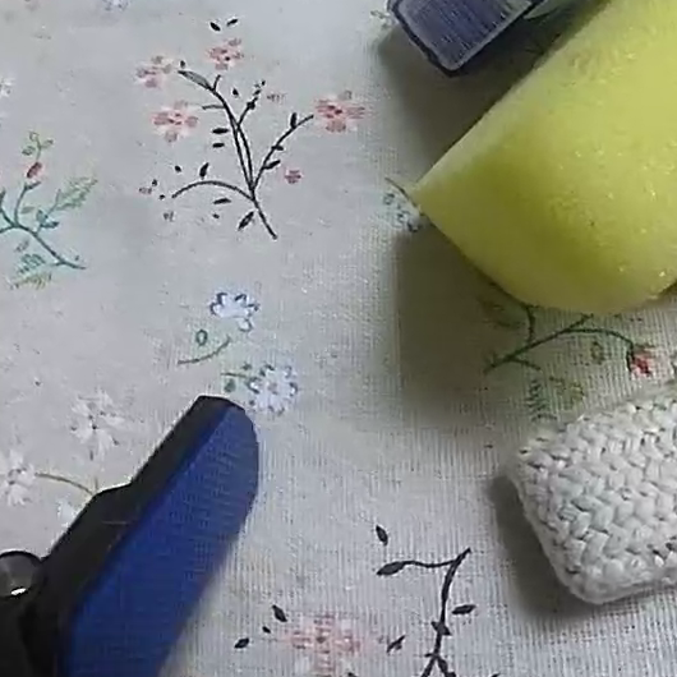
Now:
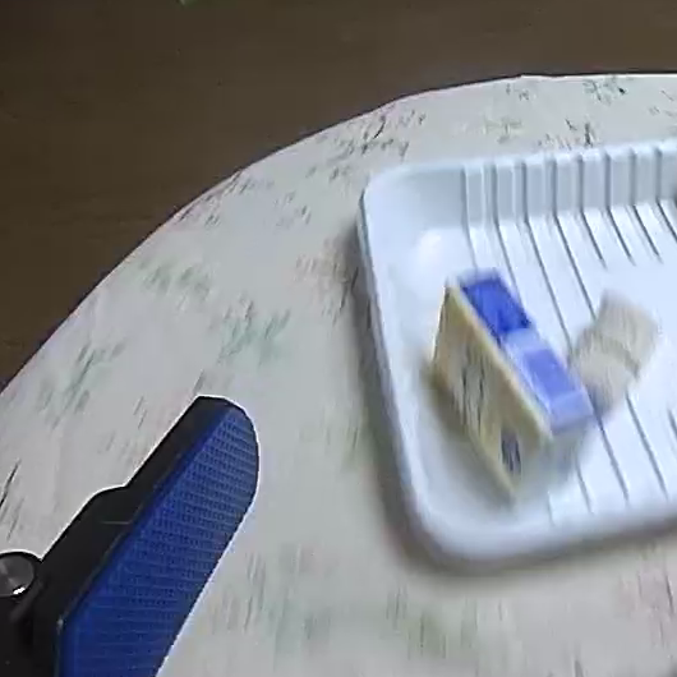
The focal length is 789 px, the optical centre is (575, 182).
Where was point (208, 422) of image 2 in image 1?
on the gripper
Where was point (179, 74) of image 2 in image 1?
out of view
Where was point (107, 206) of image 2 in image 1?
out of view
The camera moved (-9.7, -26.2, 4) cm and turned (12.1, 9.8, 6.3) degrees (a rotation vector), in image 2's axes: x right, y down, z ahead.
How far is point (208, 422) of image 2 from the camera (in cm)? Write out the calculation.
Same point in image 1: it moves with the camera, so can't triangulate
Estimated depth ≈ 9.7 cm
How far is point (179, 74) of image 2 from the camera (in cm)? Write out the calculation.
Same point in image 1: out of view, so can't triangulate
Estimated depth ≈ 124.6 cm
